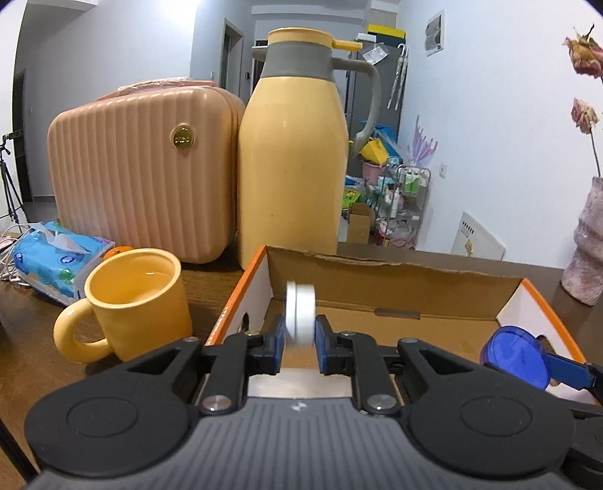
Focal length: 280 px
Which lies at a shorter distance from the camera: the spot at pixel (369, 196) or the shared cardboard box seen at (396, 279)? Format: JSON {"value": "shared cardboard box seen at (396, 279)"}
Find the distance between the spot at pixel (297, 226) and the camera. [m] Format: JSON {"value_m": 0.328}
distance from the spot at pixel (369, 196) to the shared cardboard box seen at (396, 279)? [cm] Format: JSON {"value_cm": 221.8}
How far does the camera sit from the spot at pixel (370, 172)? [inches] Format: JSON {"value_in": 96.7}
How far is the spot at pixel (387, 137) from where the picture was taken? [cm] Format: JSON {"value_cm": 211.9}
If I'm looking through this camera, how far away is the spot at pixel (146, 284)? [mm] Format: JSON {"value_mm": 261}
